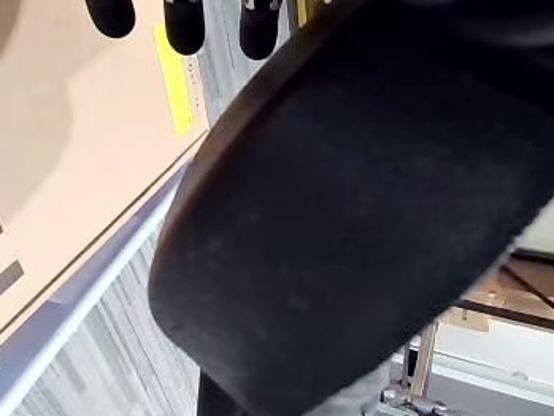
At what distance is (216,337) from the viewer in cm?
13.4

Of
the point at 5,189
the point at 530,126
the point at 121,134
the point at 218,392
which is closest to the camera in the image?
the point at 530,126

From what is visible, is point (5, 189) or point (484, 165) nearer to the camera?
point (484, 165)

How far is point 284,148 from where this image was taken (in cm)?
10.8

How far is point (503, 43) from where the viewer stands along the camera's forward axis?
0.089m

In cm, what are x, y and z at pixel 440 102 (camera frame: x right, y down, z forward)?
(3.2, -2.1, 10.0)

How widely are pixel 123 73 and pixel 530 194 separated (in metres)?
0.339

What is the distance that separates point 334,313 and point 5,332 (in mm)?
282

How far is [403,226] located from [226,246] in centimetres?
4.1

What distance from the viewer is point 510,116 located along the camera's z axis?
0.099 metres

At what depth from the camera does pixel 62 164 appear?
1.107 feet

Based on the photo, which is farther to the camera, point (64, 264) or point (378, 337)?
point (64, 264)

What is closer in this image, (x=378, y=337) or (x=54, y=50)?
(x=378, y=337)

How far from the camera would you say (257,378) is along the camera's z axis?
0.135 meters

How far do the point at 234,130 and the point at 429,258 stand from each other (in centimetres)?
5.1

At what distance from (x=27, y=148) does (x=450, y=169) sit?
284mm

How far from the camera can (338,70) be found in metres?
0.101

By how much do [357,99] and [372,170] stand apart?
15mm

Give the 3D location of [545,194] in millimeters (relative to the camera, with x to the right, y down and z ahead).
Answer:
(52, -3, 102)

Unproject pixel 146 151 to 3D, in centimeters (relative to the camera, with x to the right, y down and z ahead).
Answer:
(-11.4, -4.9, 42.3)

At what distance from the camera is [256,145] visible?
110 mm

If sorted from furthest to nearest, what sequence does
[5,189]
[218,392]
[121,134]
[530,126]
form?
[121,134] > [5,189] > [218,392] > [530,126]

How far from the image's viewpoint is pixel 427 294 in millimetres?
113
